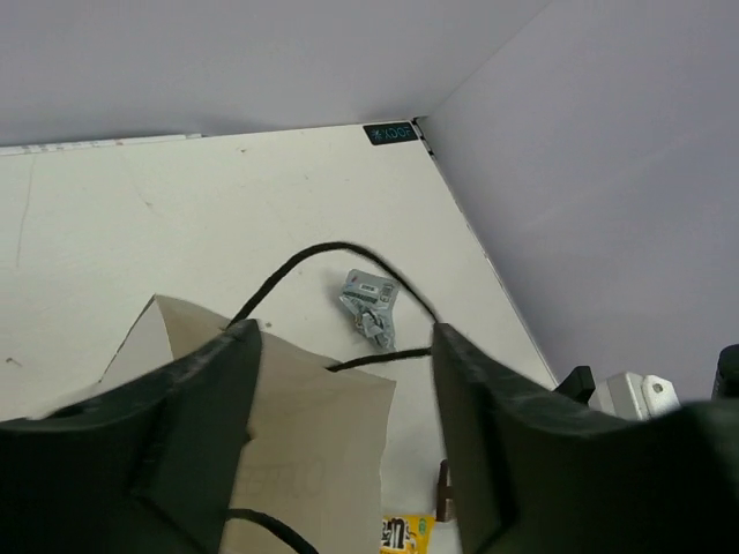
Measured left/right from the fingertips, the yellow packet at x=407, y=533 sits 49 mm right.
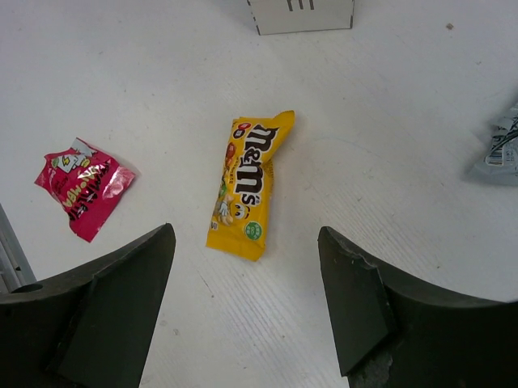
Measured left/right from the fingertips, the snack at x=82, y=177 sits 180 mm left.
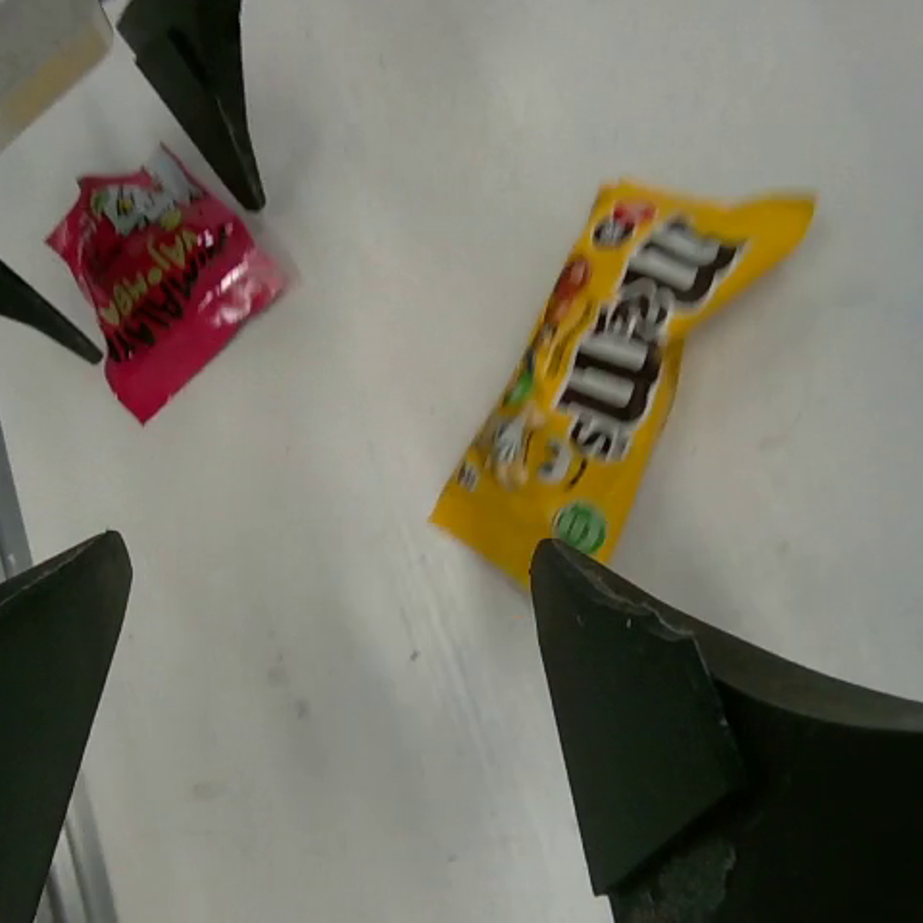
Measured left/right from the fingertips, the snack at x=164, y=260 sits 74 mm left.
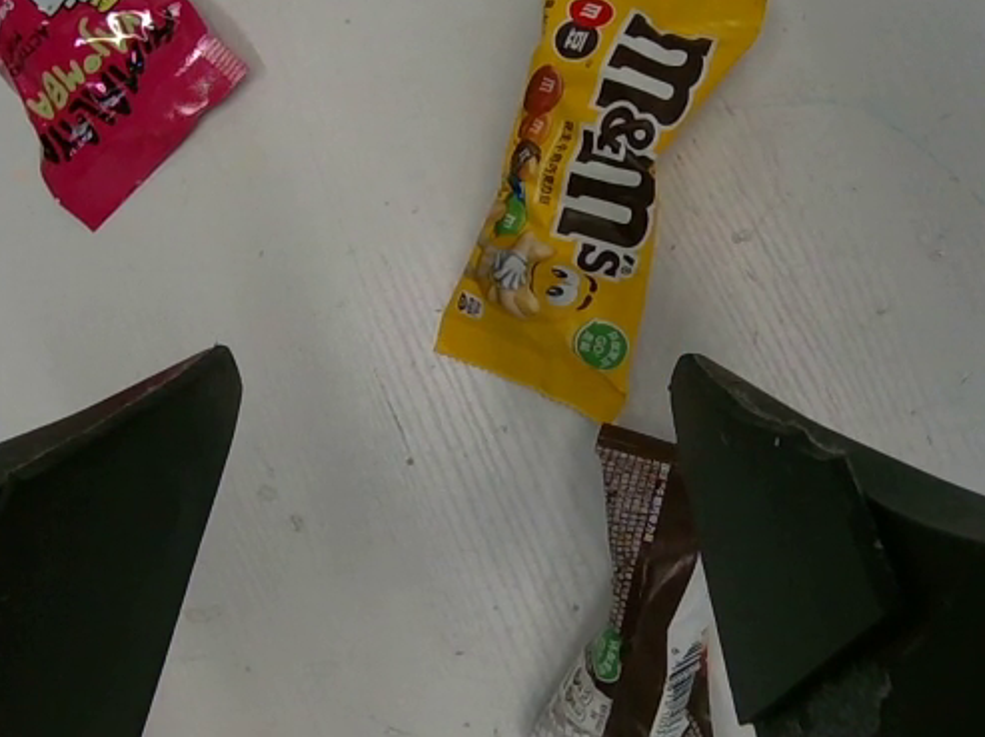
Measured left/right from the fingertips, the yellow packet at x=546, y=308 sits 24 mm right.
